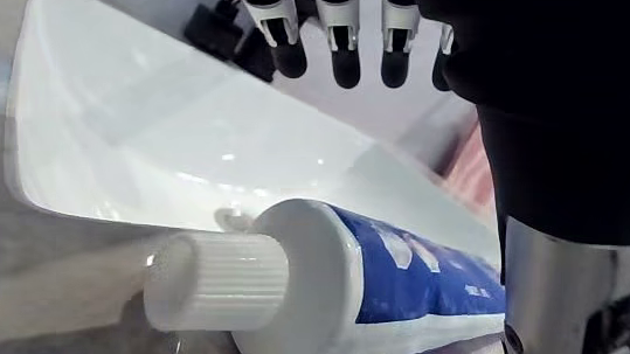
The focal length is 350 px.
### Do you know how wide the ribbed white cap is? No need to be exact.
For the ribbed white cap, the width is 16 mm.

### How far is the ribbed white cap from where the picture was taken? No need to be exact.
Measured from the camera, the ribbed white cap is 60 mm away.

